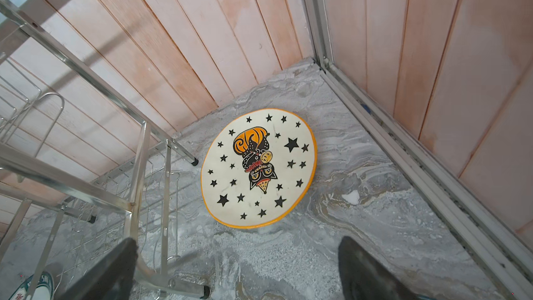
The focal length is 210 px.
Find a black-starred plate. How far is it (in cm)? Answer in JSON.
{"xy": [258, 169], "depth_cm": 38.3}
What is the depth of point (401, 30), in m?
0.25
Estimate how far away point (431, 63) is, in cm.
22.8
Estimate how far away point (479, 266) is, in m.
0.21
